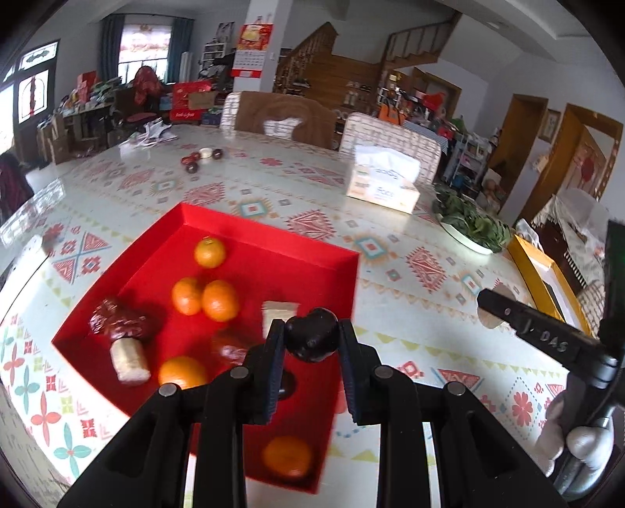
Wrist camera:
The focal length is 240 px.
Operator: At which pixel can you see the patterned table, and how far away, in centimeters?
Robot: 391,219, 42 cm
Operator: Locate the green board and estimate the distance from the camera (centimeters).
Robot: no green board visible
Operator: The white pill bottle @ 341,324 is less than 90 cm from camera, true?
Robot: not in view
Operator: please estimate depth for the point at 497,294
No need to be exact.
Robot: 16 cm
